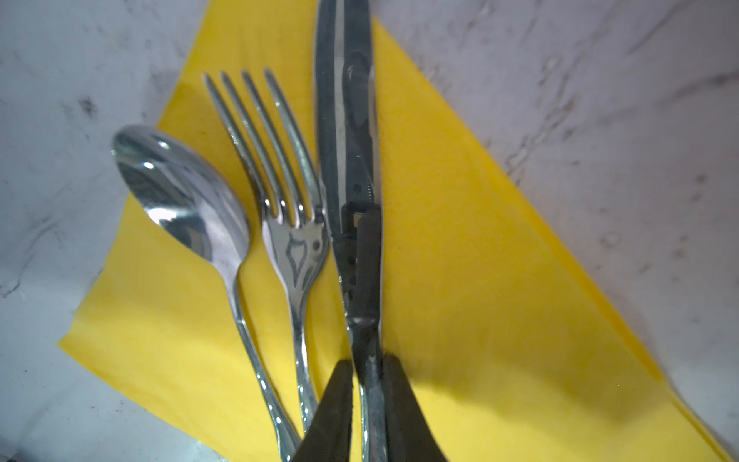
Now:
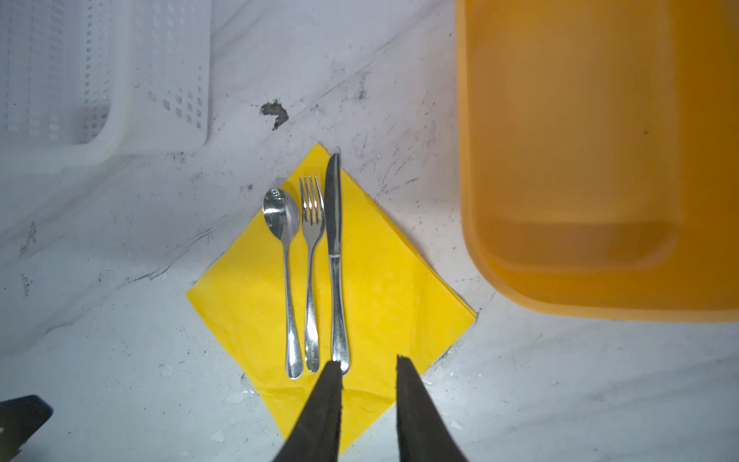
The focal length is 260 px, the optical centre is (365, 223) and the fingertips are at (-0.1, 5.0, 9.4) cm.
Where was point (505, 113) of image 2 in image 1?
out of view
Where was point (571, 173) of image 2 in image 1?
out of view
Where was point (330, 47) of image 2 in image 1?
out of view
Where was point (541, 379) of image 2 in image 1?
out of view
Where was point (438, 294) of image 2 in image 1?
[671, 444]
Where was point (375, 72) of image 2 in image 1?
out of view
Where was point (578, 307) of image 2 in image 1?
out of view
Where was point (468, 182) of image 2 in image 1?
out of view
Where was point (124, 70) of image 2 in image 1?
out of view
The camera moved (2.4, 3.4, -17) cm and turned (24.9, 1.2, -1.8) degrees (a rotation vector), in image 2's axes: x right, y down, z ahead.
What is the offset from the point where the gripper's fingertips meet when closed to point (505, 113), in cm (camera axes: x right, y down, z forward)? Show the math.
Same point in image 1: out of view, so can't triangulate
Depth by eye: about 20.7 cm
Right of the camera: about 11.2 cm
Down from the camera: about -8.2 cm
Offset = (right, down, depth) - fingertips = (11.2, -8.2, 20.7) - (-0.1, 5.0, 9.4) = (11.3, -13.2, 11.3) cm
Would closing now pinch that exact spot? no
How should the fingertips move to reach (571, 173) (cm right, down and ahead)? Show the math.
Same point in image 1: out of view, so can't triangulate
Depth by eye: about 19.5 cm
Right of the camera: about 15.5 cm
Down from the camera: about -3.6 cm
Offset = (right, down, depth) - fingertips = (15.5, -3.6, 19.5) - (-0.1, 5.0, 9.4) = (15.6, -8.6, 10.1) cm
Would closing now pinch that exact spot? no
